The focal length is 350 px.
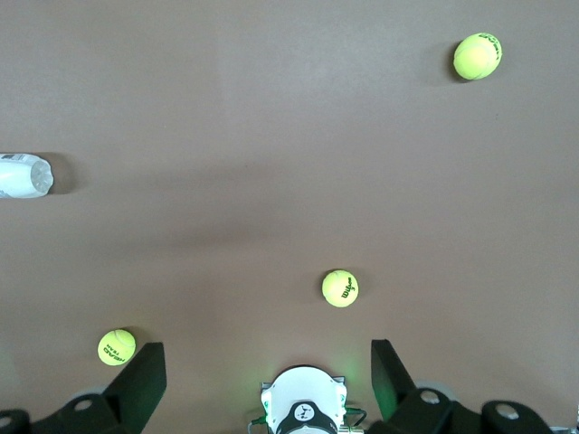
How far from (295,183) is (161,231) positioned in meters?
0.271

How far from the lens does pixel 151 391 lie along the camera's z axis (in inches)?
5.37

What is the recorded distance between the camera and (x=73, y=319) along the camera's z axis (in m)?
0.726

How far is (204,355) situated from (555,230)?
0.761 meters

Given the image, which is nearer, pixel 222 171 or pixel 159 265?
pixel 222 171

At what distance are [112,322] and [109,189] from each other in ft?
0.943

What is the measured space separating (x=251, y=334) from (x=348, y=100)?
506 mm

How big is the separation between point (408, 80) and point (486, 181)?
239 mm

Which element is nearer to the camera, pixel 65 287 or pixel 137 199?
pixel 137 199

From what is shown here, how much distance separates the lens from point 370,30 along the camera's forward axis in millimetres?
566

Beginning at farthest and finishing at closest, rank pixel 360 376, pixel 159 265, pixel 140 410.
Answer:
pixel 360 376 → pixel 159 265 → pixel 140 410

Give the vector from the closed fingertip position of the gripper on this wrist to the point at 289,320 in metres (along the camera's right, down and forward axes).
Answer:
(0.005, 0.154, 0.568)

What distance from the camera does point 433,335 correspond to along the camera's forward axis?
748 mm

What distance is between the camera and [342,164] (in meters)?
0.633

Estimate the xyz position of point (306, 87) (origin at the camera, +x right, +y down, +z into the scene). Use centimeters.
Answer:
(2.5, -22.2, 59.2)

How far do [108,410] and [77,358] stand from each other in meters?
0.811

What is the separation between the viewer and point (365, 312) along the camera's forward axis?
2.389 feet

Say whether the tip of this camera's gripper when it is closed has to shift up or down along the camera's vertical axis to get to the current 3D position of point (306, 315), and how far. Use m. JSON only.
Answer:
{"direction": "down", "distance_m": 0.142}

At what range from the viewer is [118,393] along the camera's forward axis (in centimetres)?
11.4

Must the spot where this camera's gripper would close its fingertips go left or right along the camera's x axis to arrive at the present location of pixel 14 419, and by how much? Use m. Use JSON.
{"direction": "left", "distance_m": 0.066}

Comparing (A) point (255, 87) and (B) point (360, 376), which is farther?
(B) point (360, 376)

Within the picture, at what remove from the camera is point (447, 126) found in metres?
0.614

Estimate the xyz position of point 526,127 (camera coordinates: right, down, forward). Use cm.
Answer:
(41.8, -16.1, 61.6)

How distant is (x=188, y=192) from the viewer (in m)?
0.646

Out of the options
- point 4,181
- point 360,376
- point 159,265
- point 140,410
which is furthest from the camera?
point 360,376

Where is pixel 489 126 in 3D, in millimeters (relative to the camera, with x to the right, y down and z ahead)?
(351, -164, 615)

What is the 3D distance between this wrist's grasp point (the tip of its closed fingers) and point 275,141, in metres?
0.496
